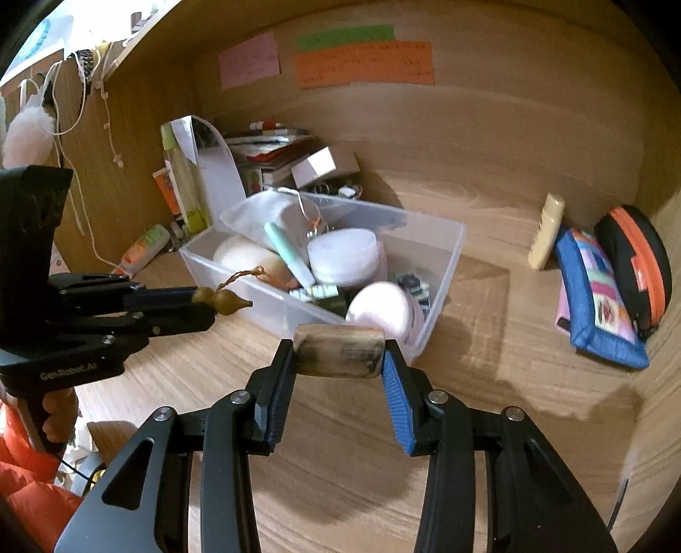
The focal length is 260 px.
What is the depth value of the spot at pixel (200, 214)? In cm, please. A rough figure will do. Roughly 41cm
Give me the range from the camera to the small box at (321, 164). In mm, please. Roughly 324mm
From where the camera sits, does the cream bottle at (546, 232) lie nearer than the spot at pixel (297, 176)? Yes
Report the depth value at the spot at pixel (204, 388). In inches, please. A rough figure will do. Roughly 8in
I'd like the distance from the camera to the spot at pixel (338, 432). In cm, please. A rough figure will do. Roughly 17cm
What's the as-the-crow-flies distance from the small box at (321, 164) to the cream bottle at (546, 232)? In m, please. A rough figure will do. Roughly 0.30m
